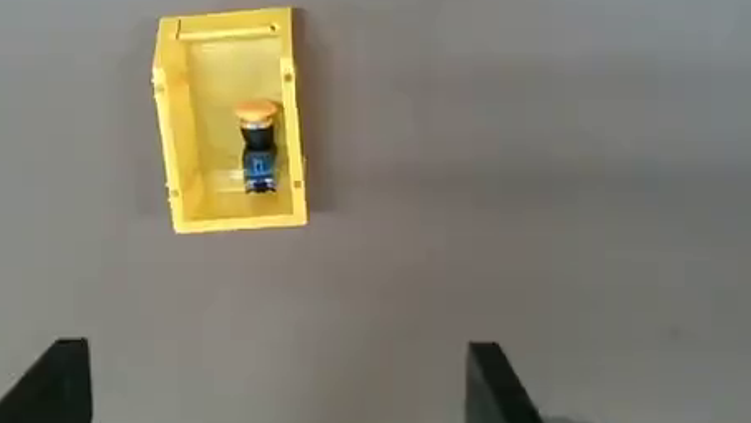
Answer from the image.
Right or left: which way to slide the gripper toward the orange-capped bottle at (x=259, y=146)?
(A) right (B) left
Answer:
B
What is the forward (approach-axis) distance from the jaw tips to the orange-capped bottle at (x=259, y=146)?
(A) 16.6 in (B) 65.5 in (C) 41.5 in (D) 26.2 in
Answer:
A
